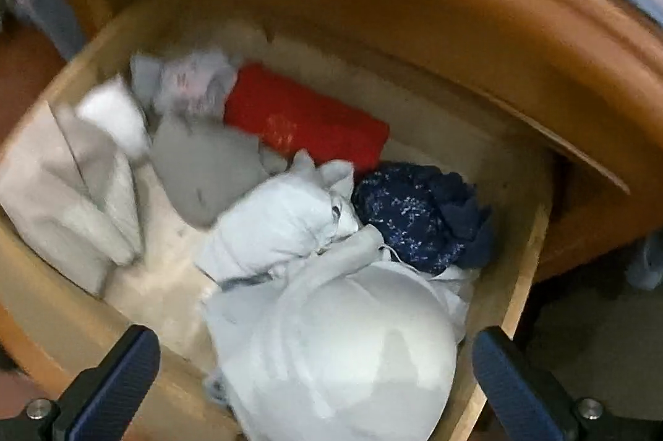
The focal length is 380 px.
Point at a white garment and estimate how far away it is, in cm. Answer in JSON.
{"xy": [302, 209], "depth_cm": 24.0}
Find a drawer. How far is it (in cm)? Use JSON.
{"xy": [54, 329], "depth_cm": 16.0}
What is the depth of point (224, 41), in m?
0.333
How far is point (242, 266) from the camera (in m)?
0.263
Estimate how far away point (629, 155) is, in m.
0.121
